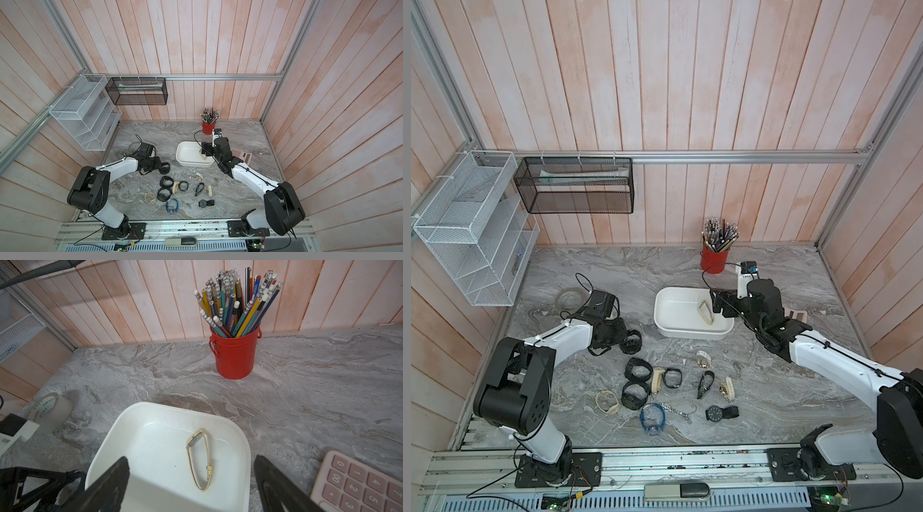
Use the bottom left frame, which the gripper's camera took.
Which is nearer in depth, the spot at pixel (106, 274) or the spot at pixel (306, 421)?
The spot at pixel (306, 421).

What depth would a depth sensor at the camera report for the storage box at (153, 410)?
About 30 centimetres.

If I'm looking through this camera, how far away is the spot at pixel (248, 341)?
About 26 centimetres.

